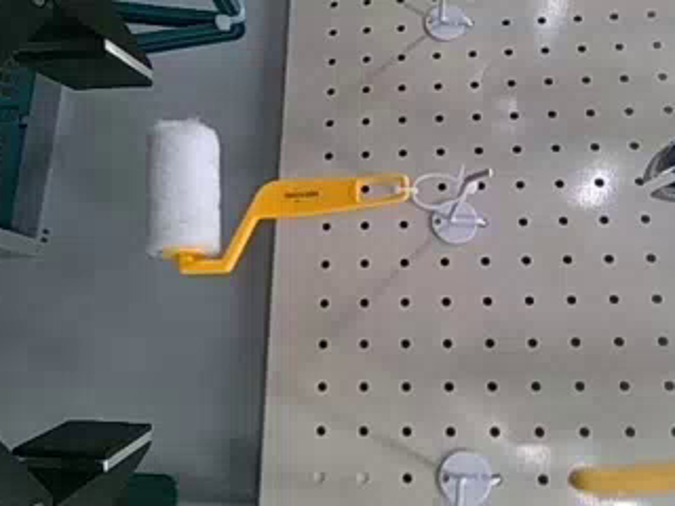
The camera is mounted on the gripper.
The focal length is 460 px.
[request] Which is nearest the camera out of the spot at pixel [110, 376] and the spot at pixel [283, 416]?
[reply] the spot at pixel [283, 416]
[request] Which is nearest the camera out of the spot at pixel [85, 329] and the spot at pixel [640, 165]?
[reply] the spot at pixel [640, 165]
[request] Distance of the spot at pixel [338, 154] from the lens? Give it in millimeters.
[reply] 359 millimetres
[request] i need the depth for the spot at pixel [313, 41]
Give it in millimeters.
[reply] 390 millimetres
[request] what is distance of the spot at pixel [190, 363] to the camera
Give it in millimeters.
[reply] 364 millimetres
